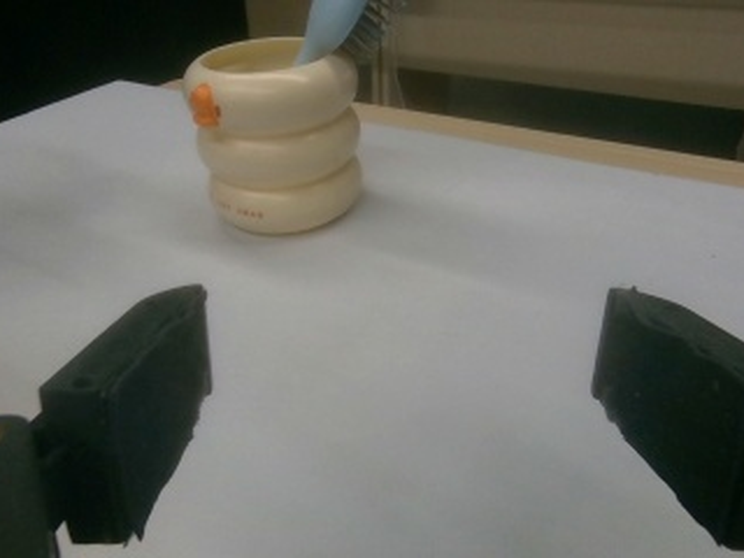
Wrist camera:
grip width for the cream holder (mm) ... 96
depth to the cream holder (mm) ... 270
